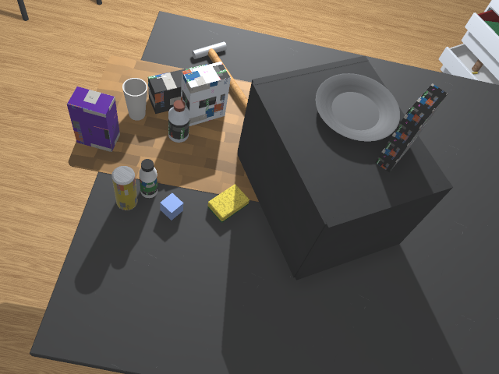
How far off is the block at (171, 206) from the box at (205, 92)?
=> Roughly 32 centimeters.
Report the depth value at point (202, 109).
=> Roughly 141 centimeters.
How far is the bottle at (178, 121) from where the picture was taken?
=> Roughly 134 centimeters.
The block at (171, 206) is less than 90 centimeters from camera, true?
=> Nope.
